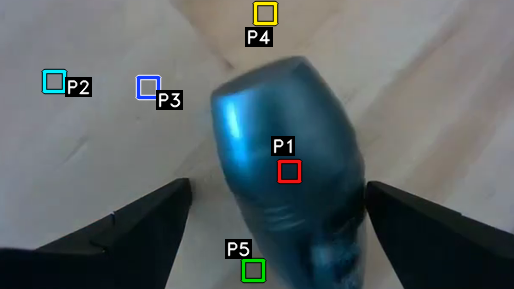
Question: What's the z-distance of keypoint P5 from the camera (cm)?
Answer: It's 13.1 cm away.

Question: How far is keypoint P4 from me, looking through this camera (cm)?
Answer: That's 11.4 cm.

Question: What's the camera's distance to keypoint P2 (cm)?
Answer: I'd say 9.3 cm.

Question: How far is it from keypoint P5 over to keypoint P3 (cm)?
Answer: About 9.5 cm apart.

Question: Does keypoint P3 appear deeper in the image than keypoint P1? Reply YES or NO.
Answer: YES

